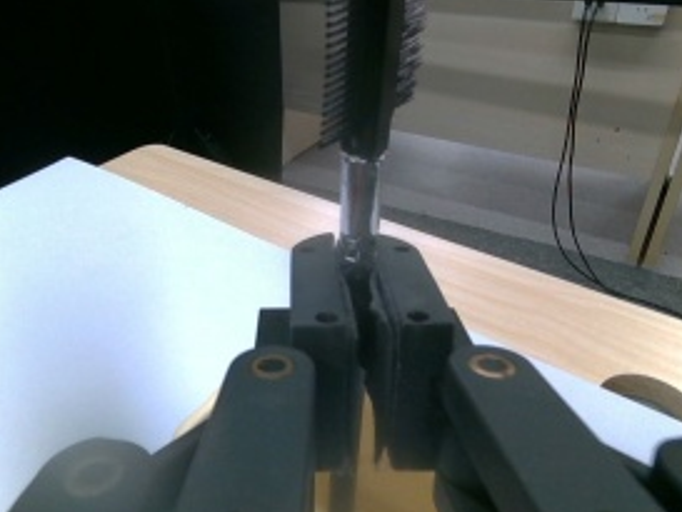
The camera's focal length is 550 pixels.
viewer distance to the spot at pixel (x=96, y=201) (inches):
18.5
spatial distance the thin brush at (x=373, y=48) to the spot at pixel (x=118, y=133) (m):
1.427
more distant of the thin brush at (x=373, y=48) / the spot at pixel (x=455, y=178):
spot at pixel (x=455, y=178)
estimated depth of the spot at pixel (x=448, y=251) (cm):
42.4
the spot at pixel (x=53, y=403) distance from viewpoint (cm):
28.9
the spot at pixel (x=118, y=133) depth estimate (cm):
135.0
